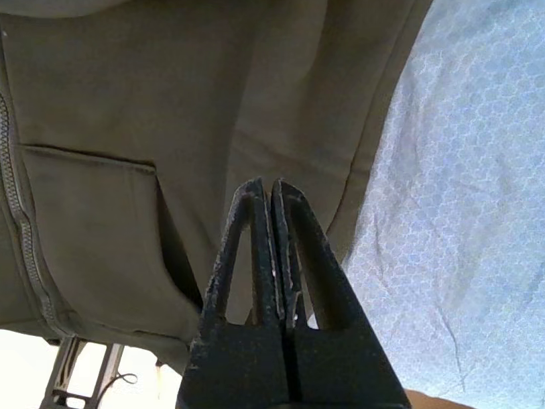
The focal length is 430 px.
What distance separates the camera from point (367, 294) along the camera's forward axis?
0.899 ft

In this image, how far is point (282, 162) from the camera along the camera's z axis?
225 mm

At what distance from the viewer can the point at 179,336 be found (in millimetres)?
299

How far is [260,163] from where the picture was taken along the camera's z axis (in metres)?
0.227

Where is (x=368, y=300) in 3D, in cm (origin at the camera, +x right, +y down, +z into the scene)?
(5.9, 6.0, 27.6)

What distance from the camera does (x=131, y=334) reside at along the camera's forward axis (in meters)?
0.308

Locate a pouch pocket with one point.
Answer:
(87, 219)

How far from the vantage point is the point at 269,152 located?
0.224 m

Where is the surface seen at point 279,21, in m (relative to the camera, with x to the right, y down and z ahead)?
(0.003, -0.083, 0.198)

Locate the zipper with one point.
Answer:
[0,153]

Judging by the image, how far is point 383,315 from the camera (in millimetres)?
282

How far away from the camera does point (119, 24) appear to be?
20.9 centimetres
